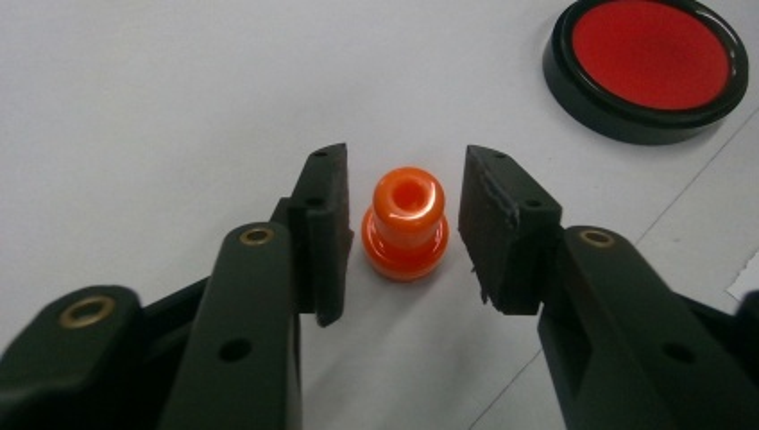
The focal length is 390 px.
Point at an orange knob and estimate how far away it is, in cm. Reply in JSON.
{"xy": [403, 228], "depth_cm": 9.3}
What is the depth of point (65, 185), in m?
0.136
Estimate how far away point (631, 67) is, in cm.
14.0
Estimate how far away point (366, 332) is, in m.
0.115
